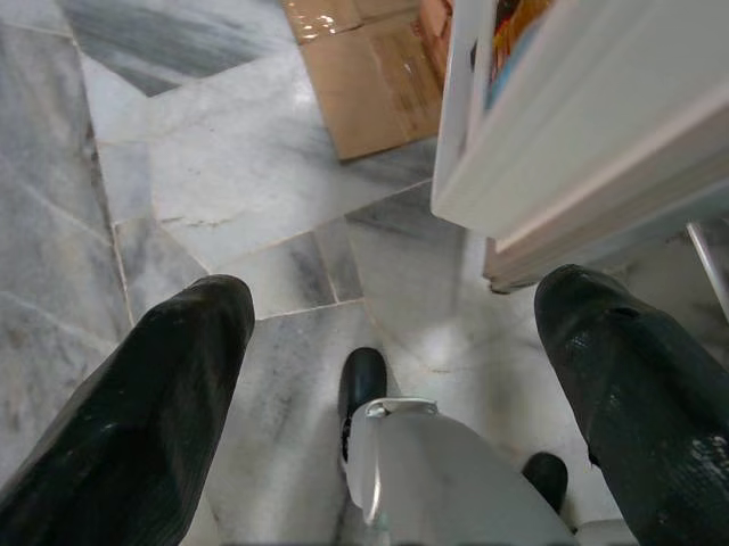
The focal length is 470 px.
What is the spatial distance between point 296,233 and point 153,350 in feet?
2.123

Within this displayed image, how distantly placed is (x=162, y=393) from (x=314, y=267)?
63.6 cm

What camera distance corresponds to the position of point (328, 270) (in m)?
0.696

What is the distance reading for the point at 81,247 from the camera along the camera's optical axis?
689mm

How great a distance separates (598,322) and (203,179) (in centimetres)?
72.0

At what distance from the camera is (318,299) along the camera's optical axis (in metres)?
0.685

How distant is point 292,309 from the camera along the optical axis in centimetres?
68.1

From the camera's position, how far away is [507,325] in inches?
27.09

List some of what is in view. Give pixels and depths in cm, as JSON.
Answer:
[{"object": "marble floor", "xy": [172, 217], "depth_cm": 70.4}]

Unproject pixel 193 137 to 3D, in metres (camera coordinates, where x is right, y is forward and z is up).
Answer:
(-0.271, 0.735, 0.209)

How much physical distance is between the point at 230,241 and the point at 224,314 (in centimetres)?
64.1

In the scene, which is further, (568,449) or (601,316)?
(568,449)

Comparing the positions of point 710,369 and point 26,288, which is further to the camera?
point 26,288

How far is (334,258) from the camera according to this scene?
27.57 inches

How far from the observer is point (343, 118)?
751 mm

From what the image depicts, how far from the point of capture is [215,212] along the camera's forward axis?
0.709 metres

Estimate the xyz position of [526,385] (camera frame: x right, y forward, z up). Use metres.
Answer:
(0.231, 0.671, -0.165)
